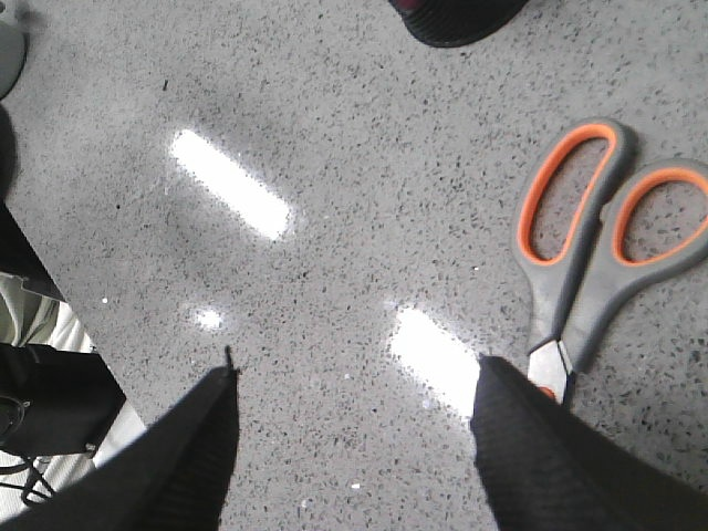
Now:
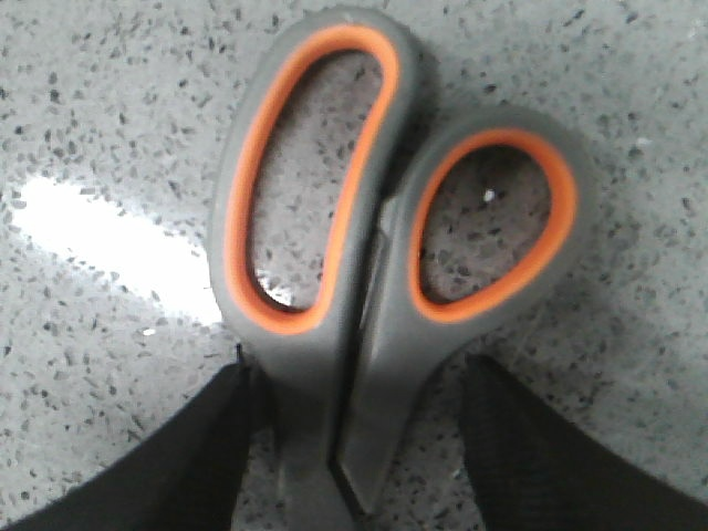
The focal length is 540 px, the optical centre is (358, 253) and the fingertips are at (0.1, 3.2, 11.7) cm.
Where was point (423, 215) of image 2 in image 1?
[625, 212]
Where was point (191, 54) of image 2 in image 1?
[520, 145]
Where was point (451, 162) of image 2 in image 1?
[646, 185]
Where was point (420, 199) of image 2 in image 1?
[624, 202]
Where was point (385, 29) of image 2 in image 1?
[612, 124]
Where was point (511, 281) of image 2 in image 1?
[676, 248]
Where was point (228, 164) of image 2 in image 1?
[526, 189]
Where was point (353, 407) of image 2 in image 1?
[572, 314]
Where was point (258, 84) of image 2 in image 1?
[546, 154]
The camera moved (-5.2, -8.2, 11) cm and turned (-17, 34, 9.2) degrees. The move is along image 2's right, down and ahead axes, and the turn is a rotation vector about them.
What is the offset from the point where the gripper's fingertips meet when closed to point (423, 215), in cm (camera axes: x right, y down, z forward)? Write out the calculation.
Match in image 1: (625, 212)
Lens distortion: small
Corrected for the turn = (625, 212) rotated by (17, -34, -9.2) degrees = (268, 34)
Parallax in y = 34 - 215 = -181 px
Pixels from centre = 34 - 253 = -219 px
Depth = (focal length * move down - pixels from centre * move ahead) / parallax = (540 * (-8.2) - (-219) * 11) / (-181) = (-4428 - (-2409)) / (-181) = -2019 / (-181) = 11.2 cm
Right of the camera = (x - centre x) * depth / focal length = (423 - 358) * 11.2 / 540 = 1.3 cm
Down from the camera = (y - centre y) * depth / focal length = (215 - 253) * 11.2 / 540 = -0.8 cm
From the fingertips = (right, down, depth) - fingertips = (1.3, -0.8, 11.2) - (0.1, 3.2, 11.7) = (1.2, -4.0, -0.5) cm
Would the fingertips close on that exact spot? no
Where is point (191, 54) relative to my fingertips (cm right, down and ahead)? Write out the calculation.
Match in image 1: (520, 145)
Lens distortion: small
Corrected for the turn = (520, 145) rotated by (17, -34, -9.2) degrees = (151, -45)
Parallax in y = -45 - 54 = -99 px
Pixels from centre = -45 - 253 = -298 px
Depth = (focal length * move down - pixels from centre * move ahead) / parallax = (540 * (-8.2) - (-298) * 11) / (-99) = (-4428 - (-3278)) / (-99) = -1150 / (-99) = 11.6 cm
Right of the camera = (x - centre x) * depth / focal length = (191 - 358) * 11.6 / 540 = -3.6 cm
Down from the camera = (y - centre y) * depth / focal length = (54 - 253) * 11.6 / 540 = -4.3 cm
From the fingertips = (right, down, depth) - fingertips = (-3.6, -4.3, 11.6) - (0.1, 3.2, 11.7) = (-3.7, -7.5, -0.1) cm
Would the fingertips close on that exact spot? no
